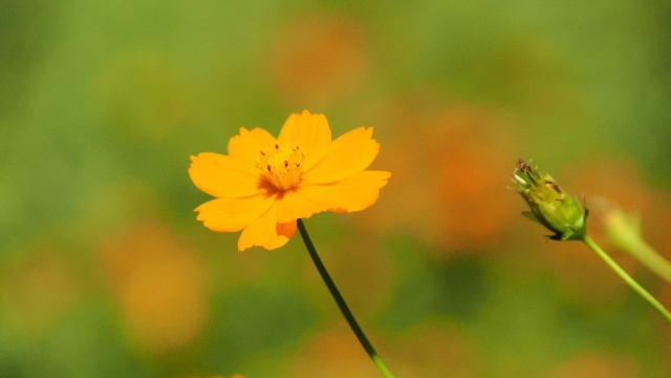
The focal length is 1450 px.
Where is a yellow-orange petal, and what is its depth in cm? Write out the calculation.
Position in the image: (347, 191)
Edge pixels: (282, 214), (386, 184)
Apparent span = sqrt((386 - 282)^2 + (214 - 184)^2) = 108 px
Physical span: about 2.7 cm
Distance = focal length * physical span / apparent span = 1450 * 2.7 / 108 = 36.3 cm
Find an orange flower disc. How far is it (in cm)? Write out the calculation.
Position in the image: (285, 180)
Edge pixels: (197, 209), (375, 154)
Apparent span = sqrt((375 - 197)^2 + (209 - 154)^2) = 186 px
Physical span: about 4.9 cm
Distance = focal length * physical span / apparent span = 1450 * 4.9 / 186 = 38.2 cm
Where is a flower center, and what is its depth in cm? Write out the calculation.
Position in the image: (281, 166)
Edge pixels: (260, 153), (300, 177)
Apparent span = sqrt((300 - 260)^2 + (177 - 153)^2) = 47 px
Physical span: about 1.3 cm
Distance = focal length * physical span / apparent span = 1450 * 1.3 / 47 = 40.1 cm
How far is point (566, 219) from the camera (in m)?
0.352
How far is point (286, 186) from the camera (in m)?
0.394
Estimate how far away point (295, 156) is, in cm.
39.3
